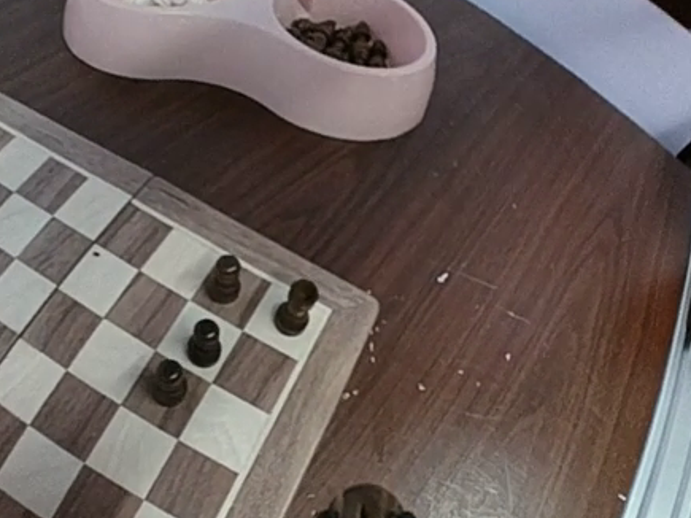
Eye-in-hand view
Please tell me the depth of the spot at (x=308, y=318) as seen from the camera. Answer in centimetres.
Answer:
26.4 cm
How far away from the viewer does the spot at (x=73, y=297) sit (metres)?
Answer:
0.232 m
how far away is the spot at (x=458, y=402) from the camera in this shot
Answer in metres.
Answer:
0.289 m
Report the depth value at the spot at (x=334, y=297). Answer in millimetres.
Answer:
275 mm
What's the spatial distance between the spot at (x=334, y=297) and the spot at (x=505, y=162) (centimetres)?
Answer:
22.0 cm
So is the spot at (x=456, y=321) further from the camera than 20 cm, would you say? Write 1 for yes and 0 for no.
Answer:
1
